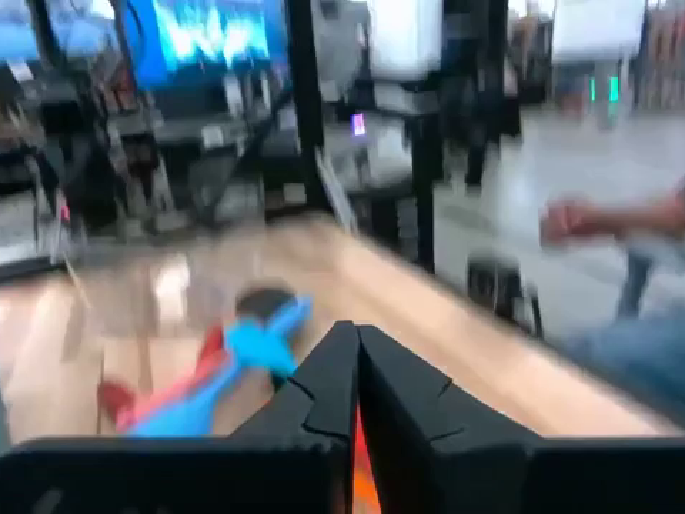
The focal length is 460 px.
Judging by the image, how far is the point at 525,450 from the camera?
39mm

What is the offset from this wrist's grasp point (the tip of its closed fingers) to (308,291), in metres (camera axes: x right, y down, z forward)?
(-0.045, 0.022, 0.453)

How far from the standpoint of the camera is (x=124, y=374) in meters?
0.429

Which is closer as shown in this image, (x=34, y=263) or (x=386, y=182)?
(x=34, y=263)

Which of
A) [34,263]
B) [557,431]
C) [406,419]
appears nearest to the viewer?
[406,419]

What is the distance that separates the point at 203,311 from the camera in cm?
51.8

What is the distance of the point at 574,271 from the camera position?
7.422 ft

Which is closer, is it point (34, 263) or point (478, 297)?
point (478, 297)

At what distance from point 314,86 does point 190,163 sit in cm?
43.0

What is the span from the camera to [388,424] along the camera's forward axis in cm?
7.7

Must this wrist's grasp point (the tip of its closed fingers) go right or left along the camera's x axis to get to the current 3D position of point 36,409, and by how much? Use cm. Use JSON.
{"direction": "left", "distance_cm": 27.3}

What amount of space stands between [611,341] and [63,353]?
689 mm

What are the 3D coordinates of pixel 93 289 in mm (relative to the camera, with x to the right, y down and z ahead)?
(-282, 36, 503)

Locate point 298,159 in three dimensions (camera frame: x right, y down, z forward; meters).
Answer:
(-0.080, -0.175, 0.828)

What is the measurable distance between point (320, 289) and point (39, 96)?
15.06 inches

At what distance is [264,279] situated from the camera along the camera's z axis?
609 mm

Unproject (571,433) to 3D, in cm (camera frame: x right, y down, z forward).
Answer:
(15.3, 11.9, 31.7)

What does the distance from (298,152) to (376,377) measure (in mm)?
765

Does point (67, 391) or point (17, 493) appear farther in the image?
point (67, 391)

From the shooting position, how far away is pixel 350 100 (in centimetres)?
104.5

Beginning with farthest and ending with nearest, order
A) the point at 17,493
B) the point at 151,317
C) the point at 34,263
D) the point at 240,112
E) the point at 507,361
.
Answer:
the point at 240,112 → the point at 34,263 → the point at 151,317 → the point at 507,361 → the point at 17,493

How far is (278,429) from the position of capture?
60 millimetres

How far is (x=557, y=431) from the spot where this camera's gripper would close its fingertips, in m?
0.273

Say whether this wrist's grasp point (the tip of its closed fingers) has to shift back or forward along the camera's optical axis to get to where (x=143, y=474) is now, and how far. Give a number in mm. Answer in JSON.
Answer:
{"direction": "back", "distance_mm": 75}

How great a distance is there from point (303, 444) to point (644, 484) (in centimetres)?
2.7

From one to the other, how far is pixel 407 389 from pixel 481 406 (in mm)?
11

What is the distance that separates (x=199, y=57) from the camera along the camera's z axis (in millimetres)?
1101
